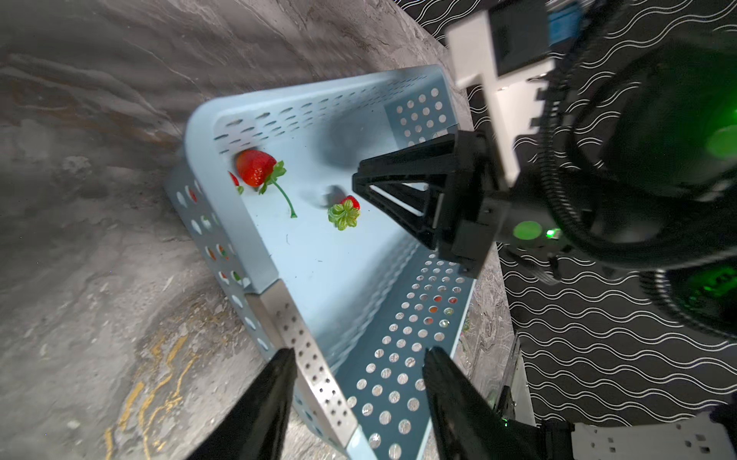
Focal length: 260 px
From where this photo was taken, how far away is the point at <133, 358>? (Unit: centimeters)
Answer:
13 cm
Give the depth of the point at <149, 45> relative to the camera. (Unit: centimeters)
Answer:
15 cm
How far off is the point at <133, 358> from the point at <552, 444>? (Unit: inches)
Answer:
24 in
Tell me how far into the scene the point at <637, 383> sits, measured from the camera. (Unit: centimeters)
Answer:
60 cm
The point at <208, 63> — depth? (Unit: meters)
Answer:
0.17 m
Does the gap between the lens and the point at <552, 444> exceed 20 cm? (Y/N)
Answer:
Y
